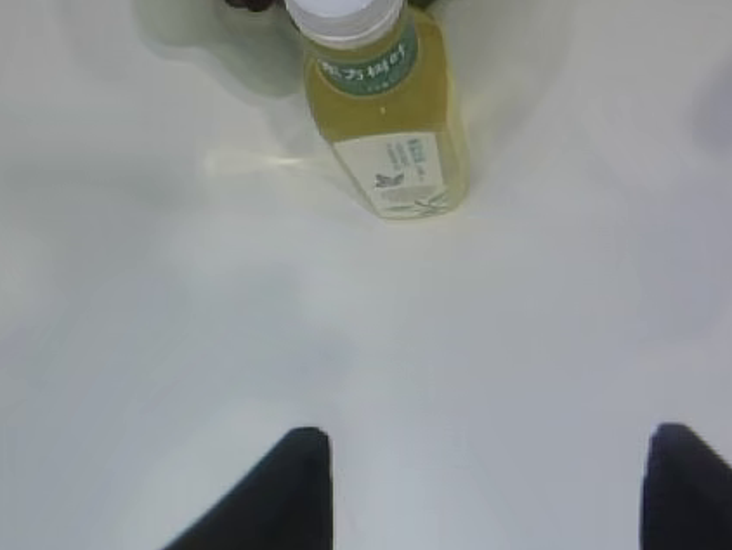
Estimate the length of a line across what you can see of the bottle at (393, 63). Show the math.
Actual size ~ 5.8 cm
Edge pixels: (306, 84), (444, 51)
Size in pixels = sqrt((444 - 306)**2 + (84 - 51)**2) = 142 px
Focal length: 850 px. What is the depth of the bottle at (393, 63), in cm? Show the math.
Depth = focal length * actual size / size in pixels = 850 * 5.8 / 142 = 34.7 cm
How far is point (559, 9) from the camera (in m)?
0.502
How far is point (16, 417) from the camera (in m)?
0.466
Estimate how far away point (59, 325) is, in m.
0.477
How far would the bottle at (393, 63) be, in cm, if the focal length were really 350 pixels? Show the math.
Depth = focal length * actual size / size in pixels = 350 * 5.8 / 142 = 14.3 cm
